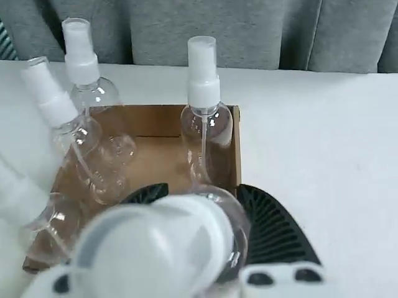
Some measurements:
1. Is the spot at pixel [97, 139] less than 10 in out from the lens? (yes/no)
Yes.
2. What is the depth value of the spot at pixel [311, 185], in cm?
About 29 cm.
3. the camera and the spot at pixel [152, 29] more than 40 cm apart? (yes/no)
No.
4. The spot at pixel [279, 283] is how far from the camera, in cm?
About 7 cm.
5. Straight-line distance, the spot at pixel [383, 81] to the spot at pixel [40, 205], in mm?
About 411 mm.
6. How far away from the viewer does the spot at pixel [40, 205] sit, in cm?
About 15 cm.
